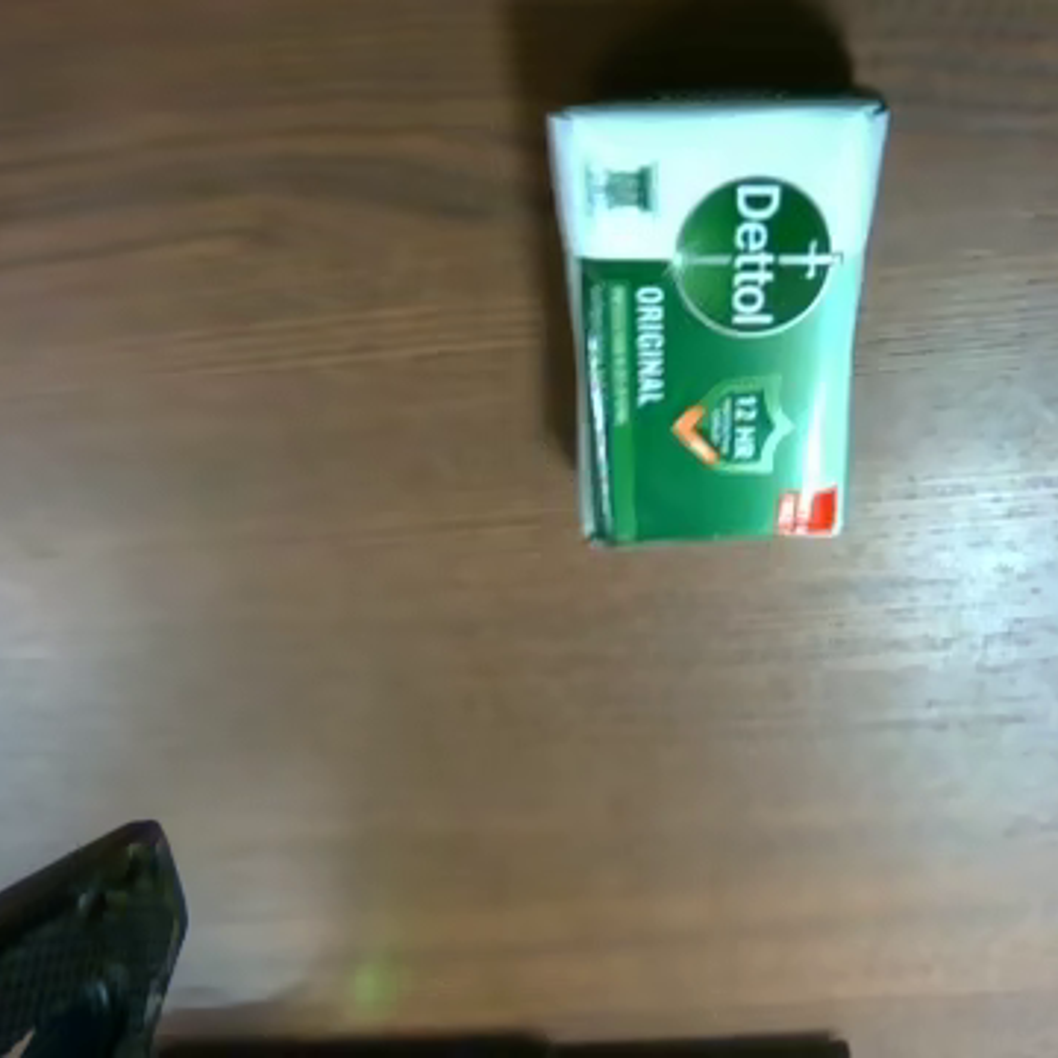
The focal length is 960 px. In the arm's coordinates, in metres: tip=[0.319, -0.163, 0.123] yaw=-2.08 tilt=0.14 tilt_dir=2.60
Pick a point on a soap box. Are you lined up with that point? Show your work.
Soap box: pixel (721, 330)
Where the gripper would land: (640, 422)
Offset right in the picture ≈ 0.014 m
Offset up in the picture ≈ 0.018 m
Picture right, in the arm's axes = (cos(yaw), sin(yaw)) = (cos(-2.08), sin(-2.08)) = (-0.487, -0.873)
Picture up, in the arm's axes = (-sin(yaw), cos(yaw)) = (0.873, -0.487)
Move = offset right × picture right + offset up × picture up = 0.014 × (-0.487, -0.873) + 0.018 × (0.873, -0.487) = (0.009, -0.021) m
New position = tip + move = (0.319, -0.163) + (0.009, -0.021) = (0.328, -0.184) m
Distance to move = √(0.009² + (-0.021)²) = 0.023 m
Lined up (within 0.02 m)? 0.023 ≥ 0.02, so no
